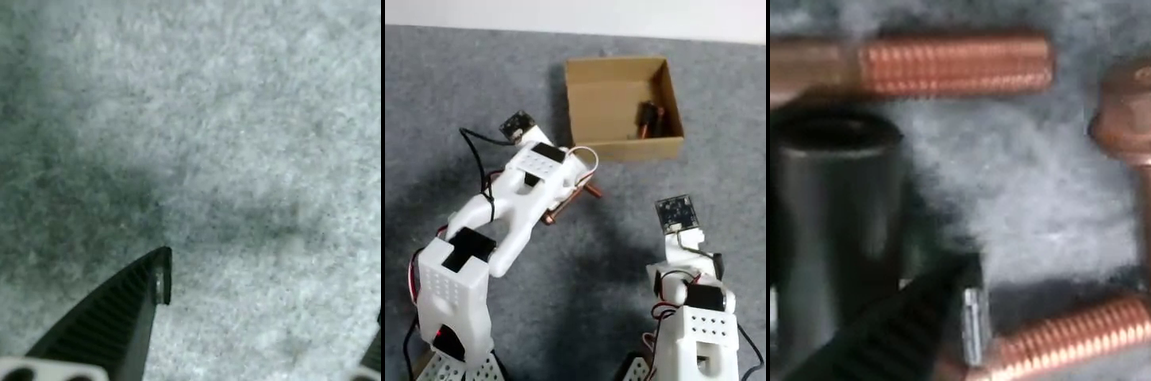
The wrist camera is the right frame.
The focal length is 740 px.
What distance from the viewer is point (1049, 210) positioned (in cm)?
12.8

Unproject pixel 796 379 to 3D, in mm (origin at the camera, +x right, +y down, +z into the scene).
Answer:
(-21, 25, 100)

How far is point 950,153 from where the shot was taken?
0.123 metres

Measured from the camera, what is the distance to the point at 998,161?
12.4cm

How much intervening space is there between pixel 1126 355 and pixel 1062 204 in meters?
0.034

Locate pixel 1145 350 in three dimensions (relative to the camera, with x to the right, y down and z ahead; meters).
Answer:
(0.035, 0.030, 0.140)

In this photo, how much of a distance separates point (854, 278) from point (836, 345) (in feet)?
0.041

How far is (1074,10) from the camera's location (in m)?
0.116

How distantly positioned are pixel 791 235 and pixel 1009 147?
1.47 inches

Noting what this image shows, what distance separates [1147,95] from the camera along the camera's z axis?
11.1 centimetres

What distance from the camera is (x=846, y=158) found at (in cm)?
10.8

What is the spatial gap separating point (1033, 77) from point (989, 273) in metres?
0.037

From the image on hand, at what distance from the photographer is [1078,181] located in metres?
0.126

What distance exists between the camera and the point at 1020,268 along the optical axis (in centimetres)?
13.2

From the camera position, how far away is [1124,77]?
11.5 cm

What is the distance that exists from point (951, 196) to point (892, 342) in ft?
0.093

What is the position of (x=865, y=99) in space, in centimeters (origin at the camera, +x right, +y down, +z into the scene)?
(-1.4, -1.4, 11.4)

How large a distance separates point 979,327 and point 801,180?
0.129 ft
